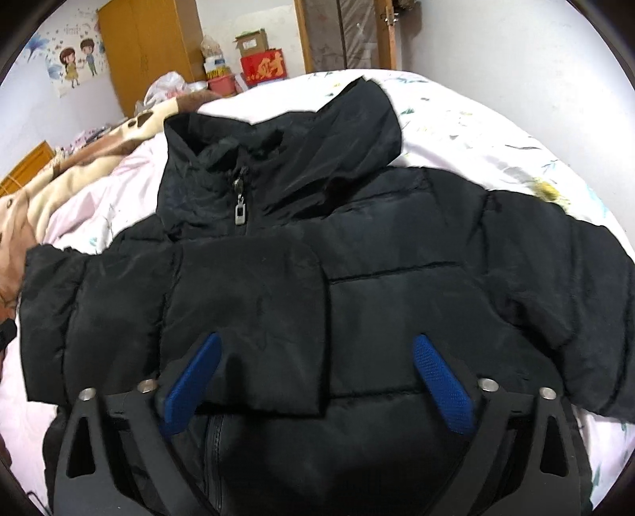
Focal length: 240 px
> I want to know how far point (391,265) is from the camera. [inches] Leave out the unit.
6.4
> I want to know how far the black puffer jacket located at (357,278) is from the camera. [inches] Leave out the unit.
6.5
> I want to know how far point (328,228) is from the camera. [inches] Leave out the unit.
7.4
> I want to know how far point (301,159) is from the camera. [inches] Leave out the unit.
8.2
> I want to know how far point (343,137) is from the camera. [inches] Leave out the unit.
8.0
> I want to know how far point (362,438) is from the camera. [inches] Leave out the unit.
4.0
